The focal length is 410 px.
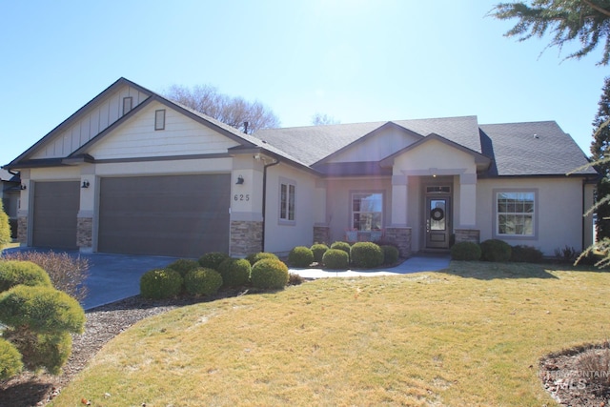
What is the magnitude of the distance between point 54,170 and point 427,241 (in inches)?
569

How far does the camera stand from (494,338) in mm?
5004

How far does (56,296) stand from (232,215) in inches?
328

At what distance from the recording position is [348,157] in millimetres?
16609

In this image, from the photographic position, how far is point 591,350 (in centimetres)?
471

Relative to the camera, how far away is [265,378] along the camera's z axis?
13.3 ft

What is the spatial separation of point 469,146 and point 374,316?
11189 millimetres

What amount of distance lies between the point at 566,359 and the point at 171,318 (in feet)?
16.2

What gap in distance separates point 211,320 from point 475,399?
354 cm

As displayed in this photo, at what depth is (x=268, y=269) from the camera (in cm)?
787

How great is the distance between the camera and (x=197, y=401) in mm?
3658

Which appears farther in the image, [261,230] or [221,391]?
[261,230]

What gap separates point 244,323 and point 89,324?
218 centimetres

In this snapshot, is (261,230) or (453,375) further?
(261,230)

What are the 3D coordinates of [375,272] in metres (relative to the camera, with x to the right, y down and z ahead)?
(1.73, 1.69, 10.19)

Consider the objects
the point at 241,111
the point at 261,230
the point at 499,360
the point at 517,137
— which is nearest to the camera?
the point at 499,360

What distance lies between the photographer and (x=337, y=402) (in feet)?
11.9

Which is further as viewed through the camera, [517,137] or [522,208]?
[517,137]

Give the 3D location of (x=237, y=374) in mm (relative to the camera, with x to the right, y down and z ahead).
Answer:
(-676, 1716, 4160)

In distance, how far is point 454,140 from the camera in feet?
51.9

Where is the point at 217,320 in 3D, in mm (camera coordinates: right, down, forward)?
(-1216, 1634, 5766)

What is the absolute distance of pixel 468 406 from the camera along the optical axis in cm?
354

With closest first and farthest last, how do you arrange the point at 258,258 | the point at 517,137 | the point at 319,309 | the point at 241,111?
the point at 319,309 → the point at 258,258 → the point at 517,137 → the point at 241,111
